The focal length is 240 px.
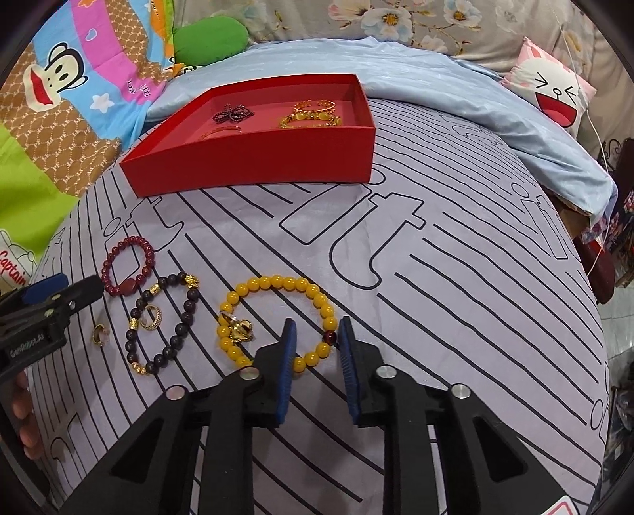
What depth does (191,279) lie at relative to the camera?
0.144 metres

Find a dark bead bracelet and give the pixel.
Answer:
(159, 325)

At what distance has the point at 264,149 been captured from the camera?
0.543ft

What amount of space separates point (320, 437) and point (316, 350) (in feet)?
0.147

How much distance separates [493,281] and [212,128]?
1.221 feet

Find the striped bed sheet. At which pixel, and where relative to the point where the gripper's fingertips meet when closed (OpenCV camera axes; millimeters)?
[436,277], offset (72, -30, 11)

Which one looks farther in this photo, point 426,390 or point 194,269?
point 194,269

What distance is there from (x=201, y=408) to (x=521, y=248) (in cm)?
22.7

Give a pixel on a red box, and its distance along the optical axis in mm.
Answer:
(254,166), 181 mm

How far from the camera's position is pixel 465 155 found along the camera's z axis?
22.6 cm

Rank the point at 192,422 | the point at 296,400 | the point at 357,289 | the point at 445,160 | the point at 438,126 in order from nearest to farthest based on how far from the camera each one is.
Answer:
the point at 192,422 → the point at 296,400 → the point at 357,289 → the point at 445,160 → the point at 438,126

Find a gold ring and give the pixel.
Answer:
(238, 327)

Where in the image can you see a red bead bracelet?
(127, 264)

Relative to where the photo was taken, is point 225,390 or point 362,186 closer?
point 225,390

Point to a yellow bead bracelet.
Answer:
(277, 321)

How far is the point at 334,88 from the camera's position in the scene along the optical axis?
11.93 inches

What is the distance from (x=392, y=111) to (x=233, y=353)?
0.356m

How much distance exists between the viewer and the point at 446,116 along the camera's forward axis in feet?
0.991

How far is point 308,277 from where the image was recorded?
14.6 cm

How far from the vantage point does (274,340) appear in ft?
0.411

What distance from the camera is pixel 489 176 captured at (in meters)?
0.203

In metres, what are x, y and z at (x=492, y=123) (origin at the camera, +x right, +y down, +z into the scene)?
(0.305, -0.251, 0.294)

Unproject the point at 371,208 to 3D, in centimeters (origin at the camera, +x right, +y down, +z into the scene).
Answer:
(3.9, -4.3, 17.6)
